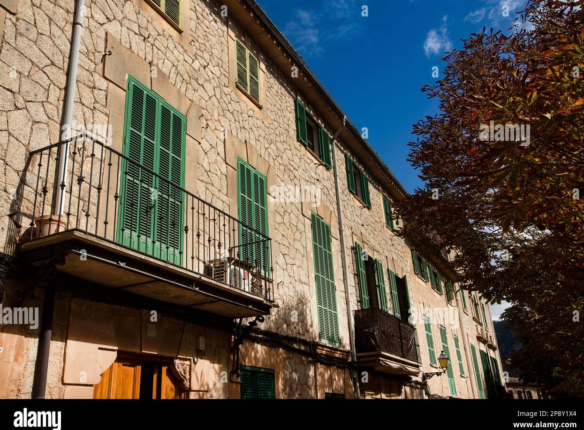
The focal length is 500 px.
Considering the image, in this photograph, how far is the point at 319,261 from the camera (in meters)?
11.4

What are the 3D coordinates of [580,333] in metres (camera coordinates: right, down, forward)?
(4.63, 1.90, 8.05)

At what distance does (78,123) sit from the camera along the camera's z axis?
6148mm

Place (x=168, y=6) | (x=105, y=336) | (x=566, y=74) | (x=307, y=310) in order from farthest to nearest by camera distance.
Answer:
1. (x=307, y=310)
2. (x=168, y=6)
3. (x=105, y=336)
4. (x=566, y=74)

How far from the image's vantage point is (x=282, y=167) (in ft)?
36.1

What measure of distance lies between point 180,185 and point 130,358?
2.51 meters

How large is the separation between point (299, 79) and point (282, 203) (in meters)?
3.90

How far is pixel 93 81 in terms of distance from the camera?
21.4 ft

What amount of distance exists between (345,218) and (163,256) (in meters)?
7.65

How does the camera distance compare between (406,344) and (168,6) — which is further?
(406,344)

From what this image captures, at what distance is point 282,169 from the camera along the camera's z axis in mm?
10950

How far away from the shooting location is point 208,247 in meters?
7.06

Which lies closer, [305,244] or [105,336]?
[105,336]

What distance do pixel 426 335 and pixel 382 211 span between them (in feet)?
14.9

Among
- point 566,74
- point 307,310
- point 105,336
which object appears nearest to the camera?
point 566,74

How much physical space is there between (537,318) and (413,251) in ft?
32.4

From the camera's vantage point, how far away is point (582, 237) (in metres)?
6.03

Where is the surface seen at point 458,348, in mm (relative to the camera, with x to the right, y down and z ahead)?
(7308, 5836, 22018)

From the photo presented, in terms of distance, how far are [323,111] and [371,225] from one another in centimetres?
404

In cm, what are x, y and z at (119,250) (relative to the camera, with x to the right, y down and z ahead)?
(-176, 36, 514)

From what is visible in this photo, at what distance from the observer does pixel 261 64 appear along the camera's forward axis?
37.6 feet

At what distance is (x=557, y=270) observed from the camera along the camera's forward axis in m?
6.63
